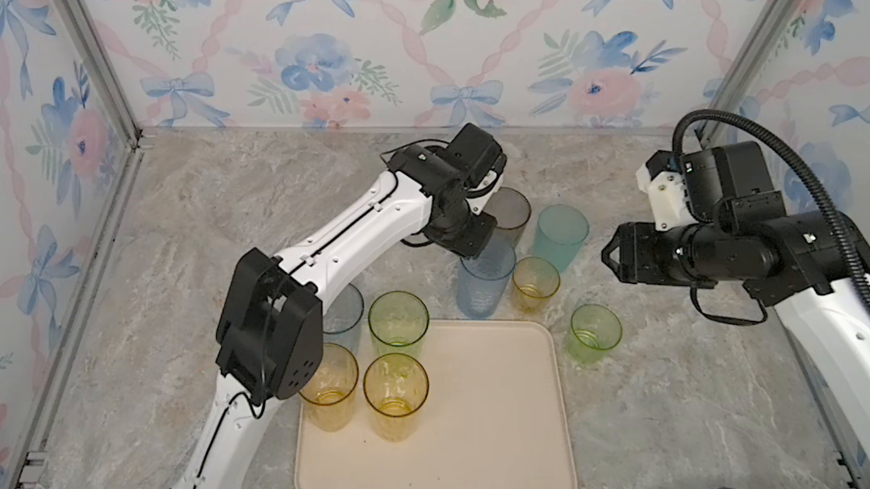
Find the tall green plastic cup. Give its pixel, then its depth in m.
(403, 316), 0.808 m
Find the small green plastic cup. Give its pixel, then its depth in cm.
(594, 330), 95.1 cm
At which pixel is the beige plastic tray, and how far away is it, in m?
(496, 428), 0.868 m
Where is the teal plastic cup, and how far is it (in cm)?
(562, 228), 97.0 cm
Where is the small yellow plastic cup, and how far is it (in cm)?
(535, 279), 100.2 cm
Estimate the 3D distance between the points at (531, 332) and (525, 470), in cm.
21.1
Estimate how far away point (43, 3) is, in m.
0.989
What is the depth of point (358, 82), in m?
1.196
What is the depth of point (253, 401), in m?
0.571
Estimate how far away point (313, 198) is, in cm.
114.1
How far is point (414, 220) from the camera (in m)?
0.648
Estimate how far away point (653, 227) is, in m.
0.652
